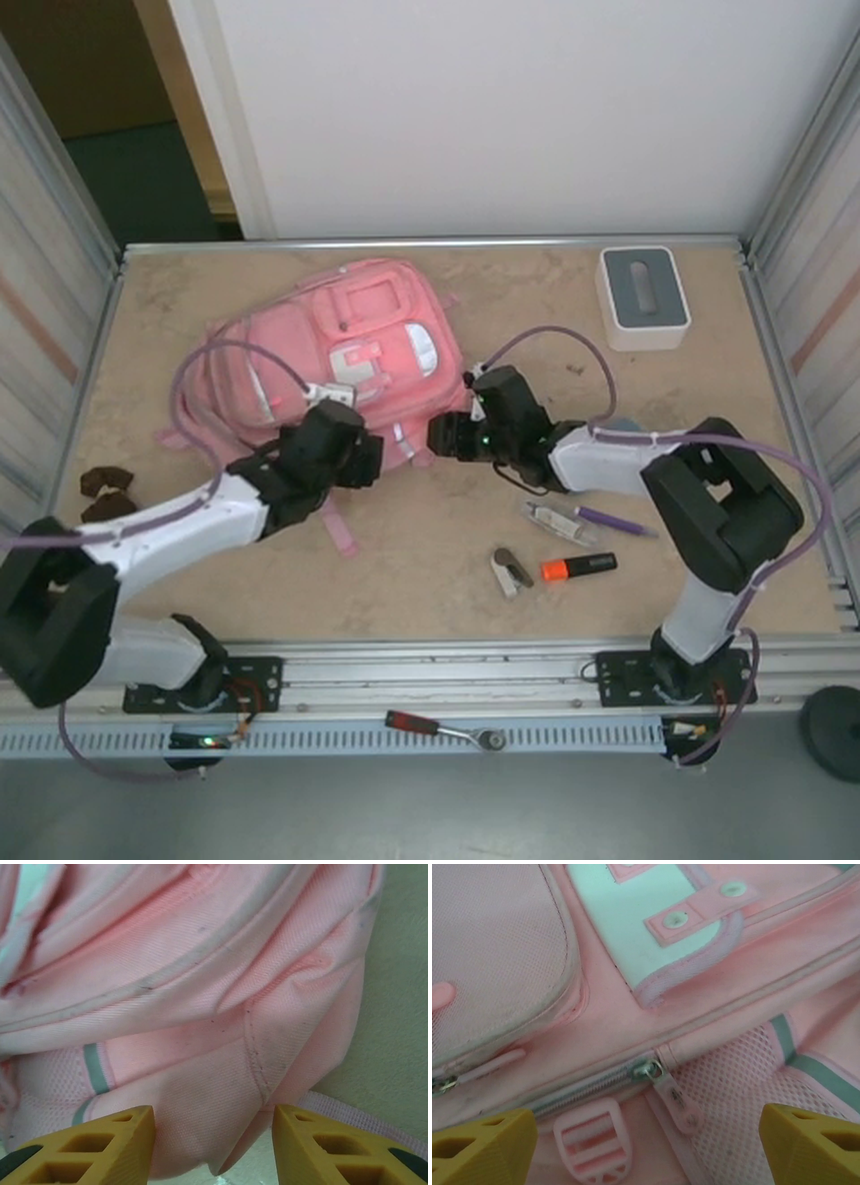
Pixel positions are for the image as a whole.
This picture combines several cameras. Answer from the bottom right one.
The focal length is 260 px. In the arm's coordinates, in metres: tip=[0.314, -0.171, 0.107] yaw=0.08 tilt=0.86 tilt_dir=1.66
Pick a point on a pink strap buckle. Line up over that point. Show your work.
Pink strap buckle: at (594, 1140)
Where the gripper would land: (646, 1122)
Error right in the image ≈ -0.025 m
Error up in the image ≈ -0.008 m
Image right, in the arm's axes = (cos(yaw), sin(yaw)) = (cos(0.08), sin(0.08)) = (0.997, 0.080)
Image up, in the arm's axes = (-sin(yaw), cos(yaw)) = (-0.080, 0.997)
Move = error right * image right + error up * image up = -0.025 * (0.997, 0.080) + (-0.008) * (-0.080, 0.997) = (-0.024, -0.010) m
New position = tip + move = (0.314, -0.171) + (-0.024, -0.010) = (0.290, -0.181) m
Distance to move = sqrt((-0.024)^2 + (-0.010)^2) = 0.026 m
Lined up already (within 0.02 m)? 0.026 >= 0.02, so no
